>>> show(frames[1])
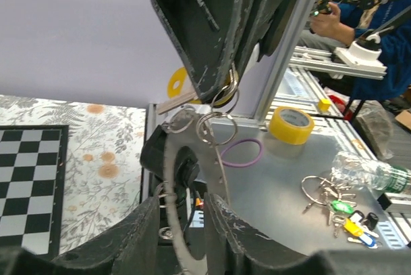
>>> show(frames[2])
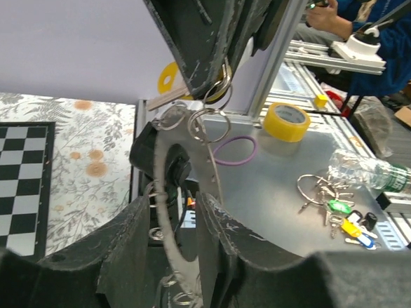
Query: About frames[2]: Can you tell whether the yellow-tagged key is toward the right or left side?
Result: Right
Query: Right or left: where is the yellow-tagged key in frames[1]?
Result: Right
